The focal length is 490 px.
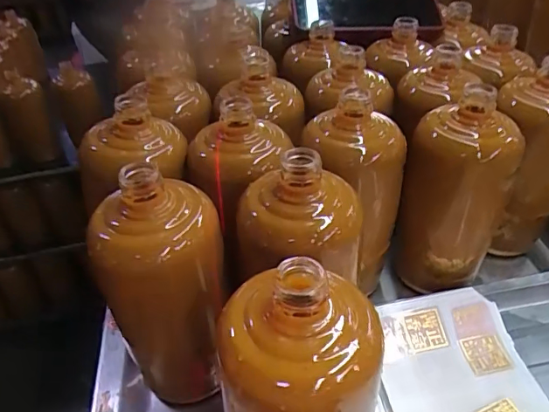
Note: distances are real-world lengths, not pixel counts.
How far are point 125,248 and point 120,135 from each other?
11.2cm

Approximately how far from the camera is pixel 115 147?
366mm

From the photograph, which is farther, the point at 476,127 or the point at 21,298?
the point at 21,298

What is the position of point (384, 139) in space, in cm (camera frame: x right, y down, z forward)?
(8.4, -5.1, 37.4)

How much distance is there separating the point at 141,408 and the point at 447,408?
23.2 centimetres

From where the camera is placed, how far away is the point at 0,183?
41.05 inches

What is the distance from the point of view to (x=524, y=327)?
0.412 m

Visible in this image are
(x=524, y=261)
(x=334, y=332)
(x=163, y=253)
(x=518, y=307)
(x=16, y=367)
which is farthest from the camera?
(x=16, y=367)

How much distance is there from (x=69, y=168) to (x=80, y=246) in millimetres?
206

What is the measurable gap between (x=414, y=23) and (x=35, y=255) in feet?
3.286

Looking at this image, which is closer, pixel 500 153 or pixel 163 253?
pixel 163 253

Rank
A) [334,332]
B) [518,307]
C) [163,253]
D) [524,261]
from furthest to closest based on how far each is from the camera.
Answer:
[524,261] > [518,307] > [163,253] > [334,332]

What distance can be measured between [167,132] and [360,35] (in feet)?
0.891

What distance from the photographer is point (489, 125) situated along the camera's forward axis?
1.236 feet

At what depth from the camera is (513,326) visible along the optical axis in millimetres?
413

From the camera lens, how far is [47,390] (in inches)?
46.80

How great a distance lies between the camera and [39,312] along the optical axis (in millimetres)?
1217

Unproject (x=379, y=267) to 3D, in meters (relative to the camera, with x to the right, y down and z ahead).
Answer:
(0.095, 0.056, 0.442)

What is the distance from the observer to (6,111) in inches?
38.27

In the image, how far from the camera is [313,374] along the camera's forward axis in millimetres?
216

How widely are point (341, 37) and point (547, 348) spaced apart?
0.367 metres

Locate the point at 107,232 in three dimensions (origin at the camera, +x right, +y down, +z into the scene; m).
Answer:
(-0.101, 0.016, 0.296)

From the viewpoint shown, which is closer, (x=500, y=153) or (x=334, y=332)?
(x=334, y=332)
